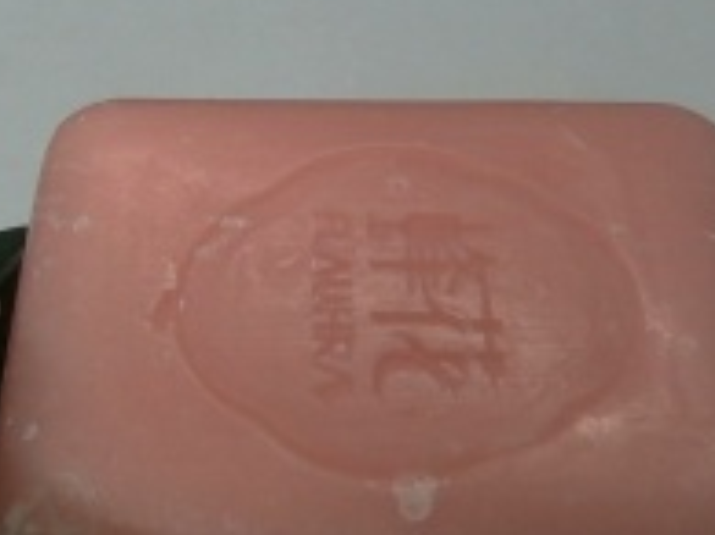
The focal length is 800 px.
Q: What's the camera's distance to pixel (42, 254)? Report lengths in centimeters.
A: 7.7
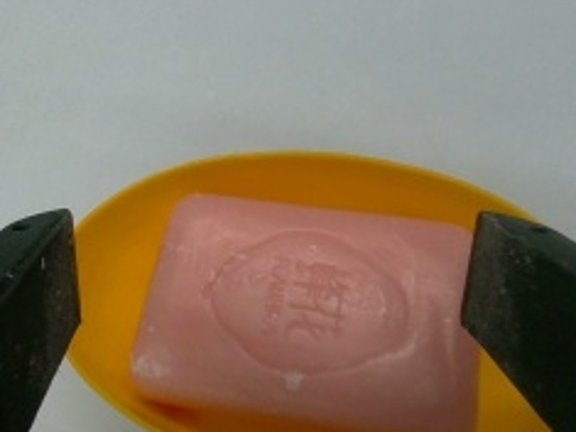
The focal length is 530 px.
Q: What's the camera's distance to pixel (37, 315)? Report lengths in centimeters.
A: 7.8
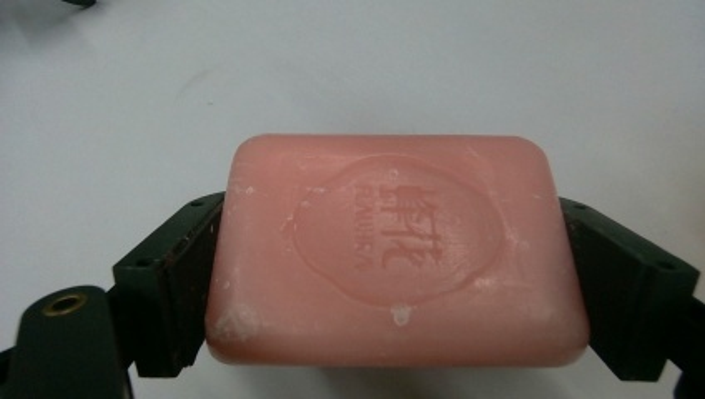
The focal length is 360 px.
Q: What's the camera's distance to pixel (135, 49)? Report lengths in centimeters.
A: 18.8
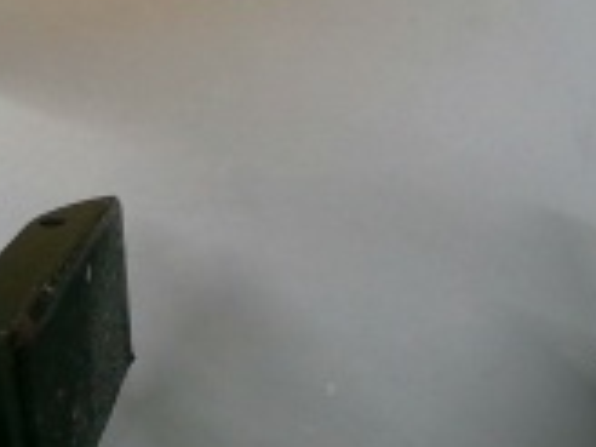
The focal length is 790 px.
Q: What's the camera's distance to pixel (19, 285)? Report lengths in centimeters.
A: 7.4
